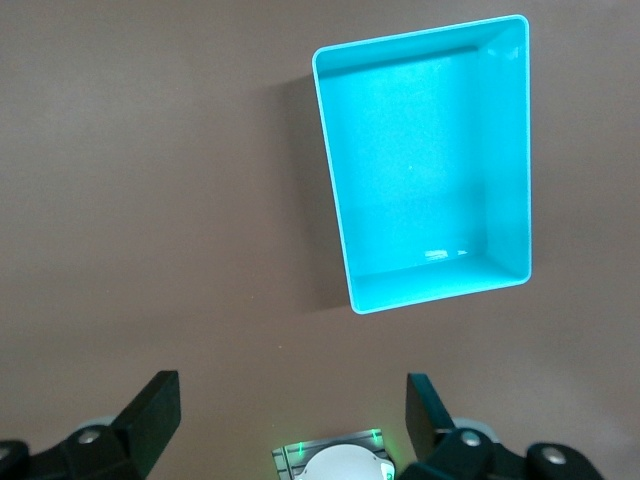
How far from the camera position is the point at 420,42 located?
18.23 inches

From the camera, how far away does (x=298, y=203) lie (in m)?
0.556

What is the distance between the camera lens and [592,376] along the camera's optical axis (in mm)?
664

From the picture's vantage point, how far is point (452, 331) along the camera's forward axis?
2.051ft

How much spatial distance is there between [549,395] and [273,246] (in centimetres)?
54.6

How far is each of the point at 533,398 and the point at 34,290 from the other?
2.707 feet

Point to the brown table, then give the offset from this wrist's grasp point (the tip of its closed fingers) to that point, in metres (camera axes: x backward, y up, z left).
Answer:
[150, 200], offset (-0.378, 0.118, 0.231)

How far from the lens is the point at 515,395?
0.665m

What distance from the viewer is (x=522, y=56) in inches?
17.51

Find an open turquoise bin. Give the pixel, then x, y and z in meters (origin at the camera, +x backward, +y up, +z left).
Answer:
[430, 161], at (-0.551, 0.114, -0.154)

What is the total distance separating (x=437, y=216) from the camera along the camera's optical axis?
57.4 centimetres

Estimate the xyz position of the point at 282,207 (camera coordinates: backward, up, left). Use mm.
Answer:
(-556, 49, 57)

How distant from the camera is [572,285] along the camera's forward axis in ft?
2.023

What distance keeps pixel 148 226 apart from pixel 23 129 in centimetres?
19.9

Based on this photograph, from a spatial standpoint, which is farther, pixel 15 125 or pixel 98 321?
pixel 98 321

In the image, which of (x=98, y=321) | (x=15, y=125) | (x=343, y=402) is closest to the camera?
(x=15, y=125)

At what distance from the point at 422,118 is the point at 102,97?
16.89 inches

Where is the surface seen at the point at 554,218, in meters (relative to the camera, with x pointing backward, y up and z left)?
(-0.585, 0.035, -0.353)

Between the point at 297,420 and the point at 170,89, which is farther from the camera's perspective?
the point at 297,420
